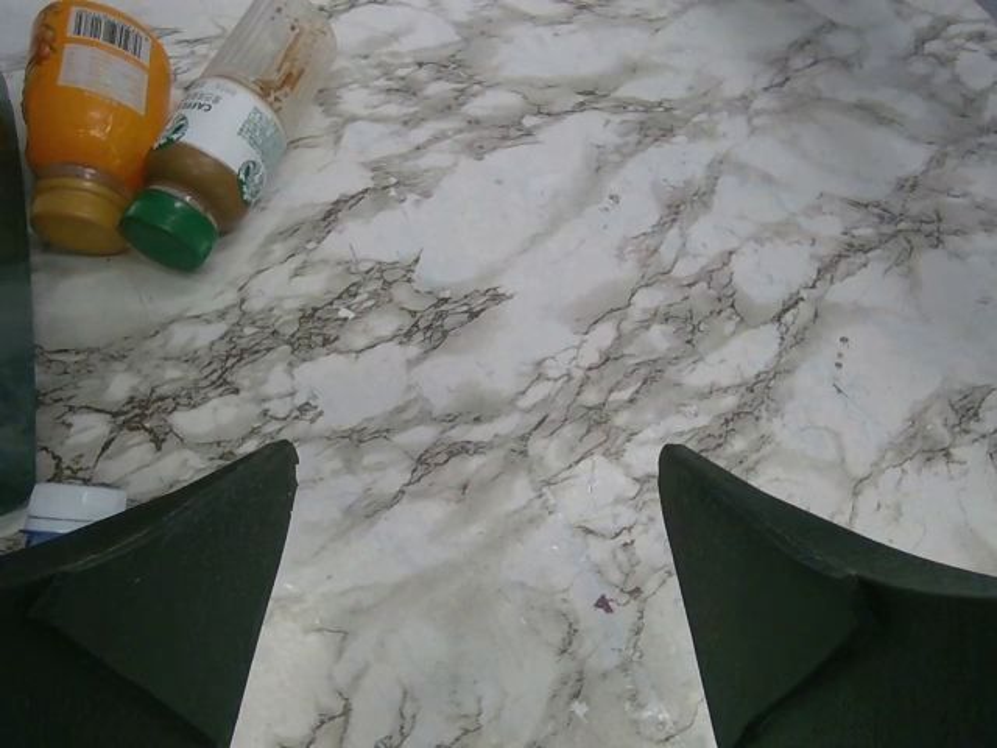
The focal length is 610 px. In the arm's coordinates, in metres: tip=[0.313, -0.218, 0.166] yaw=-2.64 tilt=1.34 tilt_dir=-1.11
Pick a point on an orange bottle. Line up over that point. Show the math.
Orange bottle: at (95, 105)
Going straight down, the gripper lands at: (433, 565)
Offset right in the picture ≈ -0.176 m
Offset up in the picture ≈ 0.196 m
Picture right, in the arm's axes = (cos(yaw), sin(yaw)) = (cos(-2.64), sin(-2.64)) = (-0.877, -0.481)
Picture up, in the arm's axes = (-sin(yaw), cos(yaw)) = (0.481, -0.877)
Move = offset right × picture right + offset up × picture up = -0.176 × (-0.877, -0.481) + 0.196 × (0.481, -0.877) = (0.249, -0.087) m
Target = tip + move = (0.313, -0.218) + (0.249, -0.087) = (0.562, -0.305) m
Length of the move = √(0.249² + (-0.087)²) = 0.264 m
Lined up before moving (within 0.02 m)? 0.264 ≥ 0.02, so no
